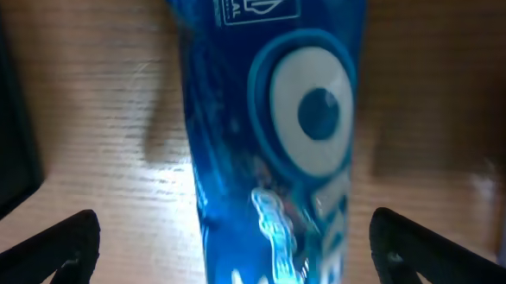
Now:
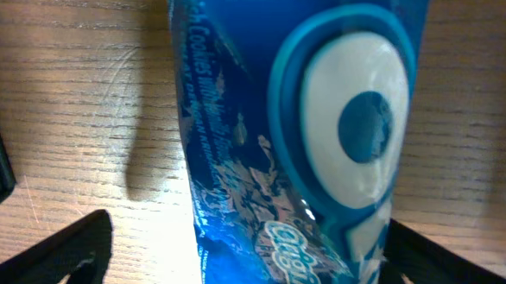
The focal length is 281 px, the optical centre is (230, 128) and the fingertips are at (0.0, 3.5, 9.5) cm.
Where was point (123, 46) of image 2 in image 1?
[139, 60]
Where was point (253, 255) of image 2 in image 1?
[243, 224]
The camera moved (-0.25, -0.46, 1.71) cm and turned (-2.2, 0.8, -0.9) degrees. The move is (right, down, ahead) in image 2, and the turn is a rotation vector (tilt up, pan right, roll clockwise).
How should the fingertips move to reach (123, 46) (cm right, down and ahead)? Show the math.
In image 1: (139, 60)
Lens distortion: small
With the camera's turn undone = (139, 60) rotated by (2.2, -0.8, 0.9) degrees = (135, 47)
Shift in x = 135 − 123 = 12 px
Pixels from centre = 135 − 230 = -95 px
Depth = (focal length × move right − pixels from centre × move ahead) / shift = (281 × (-0.25) − (-95) × 1.71) / 12 = (-70.25 − (-162.45)) / 12 = 92.2 / 12 = 7.7 cm
Right of the camera = (x − centre x) × depth / focal length = (123 − 230) × 7.7 / 281 = -2.9 cm
Down from the camera = (y − centre y) × depth / focal length = (46 − 128) × 7.7 / 281 = -2.2 cm
Offset = (right, down, depth) − fingertips = (-2.9, -2.2, 7.7) − (0.0, 3.5, 9.5) = (-2.9, -5.7, -1.8) cm
Between the fingers? no
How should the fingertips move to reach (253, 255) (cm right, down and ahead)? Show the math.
In image 1: (243, 224)
Lens distortion: small
With the camera's turn undone = (243, 224) rotated by (2.2, -0.8, 0.9) degrees = (238, 212)
Shift in y = 212 − 255 = -43 px
Pixels from centre = 212 − 128 = 84 px
Depth = (focal length × move down − pixels from centre × move ahead) / shift = (281 × (-0.46) − 84 × 1.71) / (-43) = (-129.26 − 143.64) / (-43) = -272.9 / (-43) = 6.3 cm
Right of the camera = (x − centre x) × depth / focal length = (253 − 230) × 6.3 / 281 = 0.5 cm
Down from the camera = (y − centre y) × depth / focal length = (255 − 128) × 6.3 / 281 = 2.8 cm
Offset = (right, down, depth) − fingertips = (0.5, 2.8, 6.3) − (0.0, 3.5, 9.5) = (0.5, -0.7, -3.2) cm
Between the fingers? no
